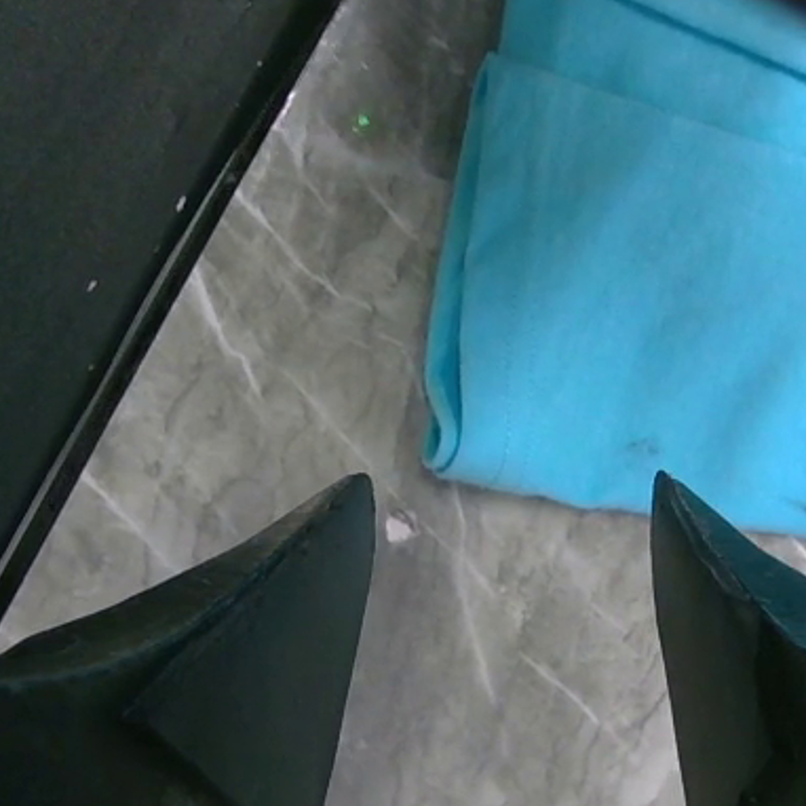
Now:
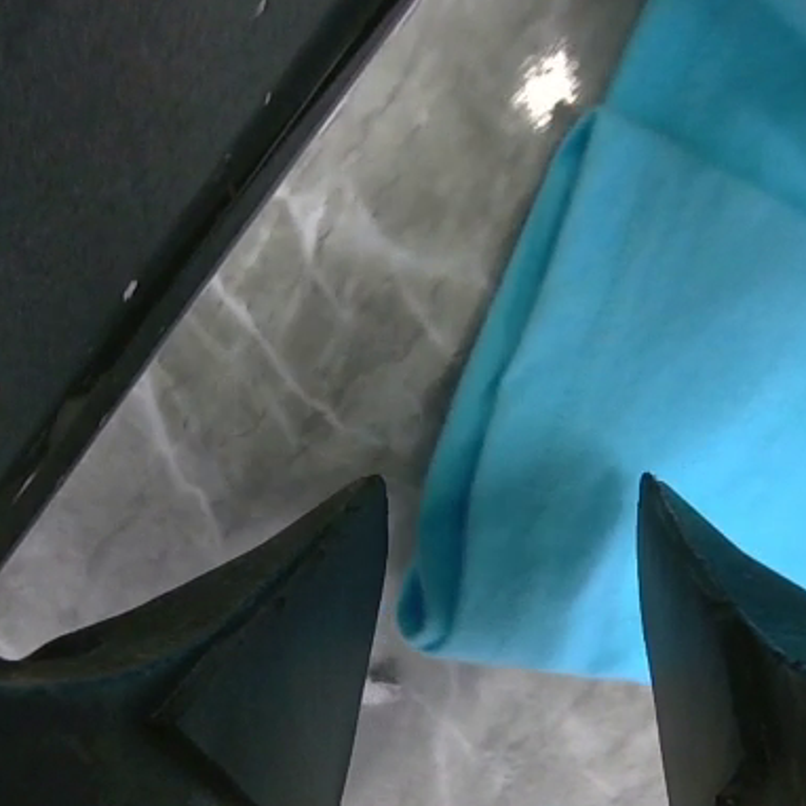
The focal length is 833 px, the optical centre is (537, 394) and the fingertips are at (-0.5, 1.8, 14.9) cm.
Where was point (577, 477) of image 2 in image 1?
[539, 331]
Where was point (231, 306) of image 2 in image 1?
[250, 210]
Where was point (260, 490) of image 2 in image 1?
[286, 352]
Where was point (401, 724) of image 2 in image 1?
[423, 560]
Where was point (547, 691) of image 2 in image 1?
[542, 522]
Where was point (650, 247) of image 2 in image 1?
[550, 145]
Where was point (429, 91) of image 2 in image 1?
[366, 48]
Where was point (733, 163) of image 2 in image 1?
[597, 82]
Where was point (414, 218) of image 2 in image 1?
[368, 134]
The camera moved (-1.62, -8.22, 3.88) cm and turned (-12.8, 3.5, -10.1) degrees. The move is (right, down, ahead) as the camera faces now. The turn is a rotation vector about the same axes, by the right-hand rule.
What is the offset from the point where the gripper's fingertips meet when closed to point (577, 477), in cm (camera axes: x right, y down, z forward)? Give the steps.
Match in image 1: (539, 331)
Lens distortion: small
Without the rotation = (539, 331) rotated by (12.8, -3.5, 10.1) degrees = (516, 135)
Disparity in y = 135 - 477 = -342 px
Pixels from centre = 135 - 394 = -259 px
Depth = (focal length · move down - pixels from centre · move ahead) / disparity = (833 · (-8.22) - (-259) · 3.88) / (-342) = (-6847.26 - (-1004.92)) / (-342) = -5842.34 / (-342) = 17.1 cm
Right of the camera = (x - centre x) · depth / focal length = (577 - 537) · 17.1 / 833 = 0.8 cm
Down from the camera = (y - centre y) · depth / focal length = (477 - 394) · 17.1 / 833 = 1.7 cm
From the fingertips = (right, down, depth) - fingertips = (0.8, 1.7, 17.1) - (-0.5, 1.8, 14.9) = (1.3, -0.1, 2.2) cm
Between the fingers? no
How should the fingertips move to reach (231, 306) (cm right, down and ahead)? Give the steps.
Match in image 1: (250, 210)
Lens distortion: small
Without the rotation = (250, 210) rotated by (12.8, -3.5, 10.1) degrees = (222, -65)
Disparity in y = -65 - 306 = -371 px
Pixels from centre = -65 - 394 = -459 px
Depth = (focal length · move down - pixels from centre · move ahead) / disparity = (833 · (-8.22) - (-459) · 3.88) / (-371) = (-6847.26 - (-1780.92)) / (-371) = -5066.34 / (-371) = 13.7 cm
Right of the camera = (x - centre x) · depth / focal length = (231 - 537) · 13.7 / 833 = -5.0 cm
Down from the camera = (y - centre y) · depth / focal length = (306 - 394) · 13.7 / 833 = -1.4 cm
From the fingertips = (right, down, depth) - fingertips = (-5.0, -1.4, 13.7) - (-0.5, 1.8, 14.9) = (-4.5, -3.2, -1.2) cm
Between the fingers? no
